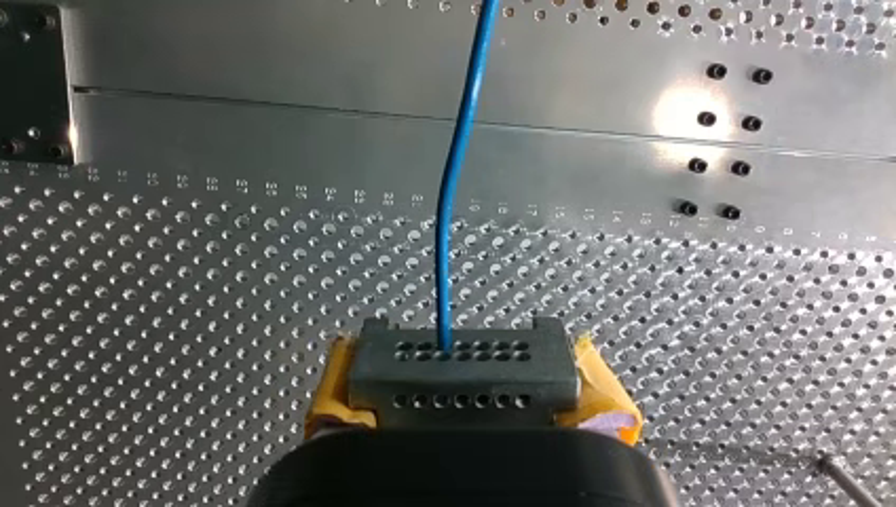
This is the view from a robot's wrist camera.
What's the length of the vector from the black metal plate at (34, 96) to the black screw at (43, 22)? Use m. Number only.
0.047

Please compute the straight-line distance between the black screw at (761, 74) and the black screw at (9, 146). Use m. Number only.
0.492

